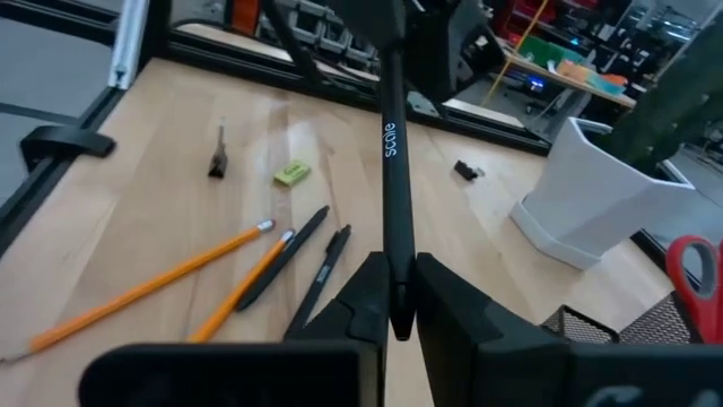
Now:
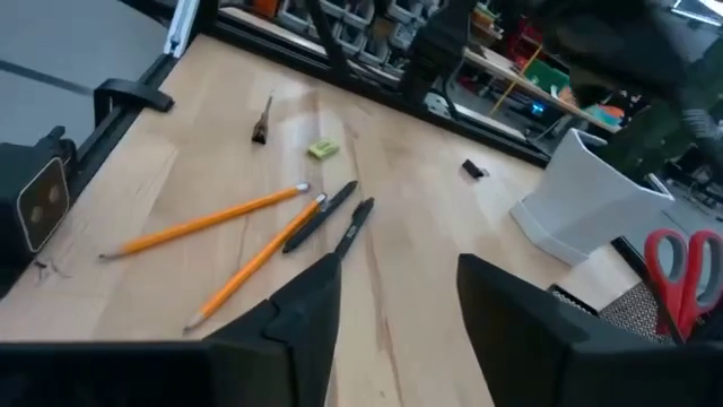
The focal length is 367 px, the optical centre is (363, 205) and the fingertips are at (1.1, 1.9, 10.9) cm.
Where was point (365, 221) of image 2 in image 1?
[340, 256]
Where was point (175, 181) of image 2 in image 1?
[110, 240]
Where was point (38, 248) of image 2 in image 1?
out of view
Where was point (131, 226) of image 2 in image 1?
[51, 308]
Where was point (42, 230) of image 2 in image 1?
out of view
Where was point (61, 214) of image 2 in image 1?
out of view
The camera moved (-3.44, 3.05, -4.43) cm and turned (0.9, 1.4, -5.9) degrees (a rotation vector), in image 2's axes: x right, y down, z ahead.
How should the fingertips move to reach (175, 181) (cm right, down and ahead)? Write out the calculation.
Same point in image 1: (110, 240)
Lens distortion: small
Without the rotation = (110, 240) rotated by (-0.9, -1.4, 5.9) degrees = (94, 219)
Shift in x = 94 - 175 = -81 px
Pixels from centre = 94 - 363 = -269 px
Depth = (focal length * move right - pixels from centre * move ahead) / shift = (367 * (-3.44) - (-269) * (-4.43)) / (-81) = (-1262.48 - 1191.67) / (-81) = -2454.15 / (-81) = 30.3 cm
Right of the camera = (x - centre x) * depth / focal length = (175 - 363) * 30.3 / 367 = -15.5 cm
Down from the camera = (y - centre y) * depth / focal length = (181 - 205) * 30.3 / 367 = -2.0 cm
From the fingertips = (right, down, depth) - fingertips = (-15.5, -2.0, 30.3) - (1.1, 1.9, 10.9) = (-16.6, -3.9, 19.4) cm
Between the fingers? no
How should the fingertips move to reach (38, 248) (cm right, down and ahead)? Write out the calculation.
Same point in image 1: out of view, so can't triangulate
Depth by eye: about 20.4 cm
Right of the camera: about -18.3 cm
Down from the camera: about 2.4 cm
From the fingertips = (right, down, depth) - fingertips = (-18.3, 2.4, 20.4) - (1.1, 1.9, 10.9) = (-19.4, 0.5, 9.5) cm
Between the fingers? no
